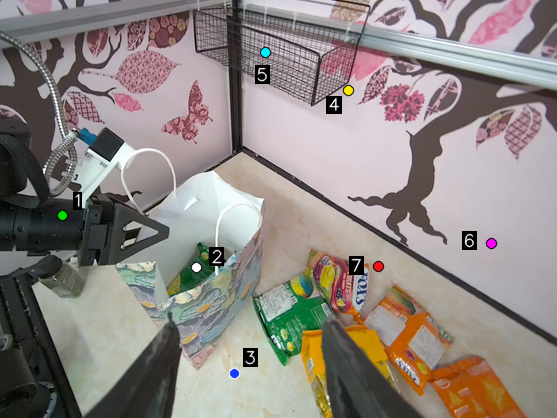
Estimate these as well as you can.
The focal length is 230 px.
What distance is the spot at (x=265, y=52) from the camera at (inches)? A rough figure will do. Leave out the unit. 25
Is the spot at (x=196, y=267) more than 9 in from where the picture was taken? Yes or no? yes
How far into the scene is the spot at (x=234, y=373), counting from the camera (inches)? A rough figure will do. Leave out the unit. 18
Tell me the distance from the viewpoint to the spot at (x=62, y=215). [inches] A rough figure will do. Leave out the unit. 9
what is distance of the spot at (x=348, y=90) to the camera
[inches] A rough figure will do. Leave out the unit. 23
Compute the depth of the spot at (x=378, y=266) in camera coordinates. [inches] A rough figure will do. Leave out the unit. 25
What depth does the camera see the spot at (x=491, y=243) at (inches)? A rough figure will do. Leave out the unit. 23
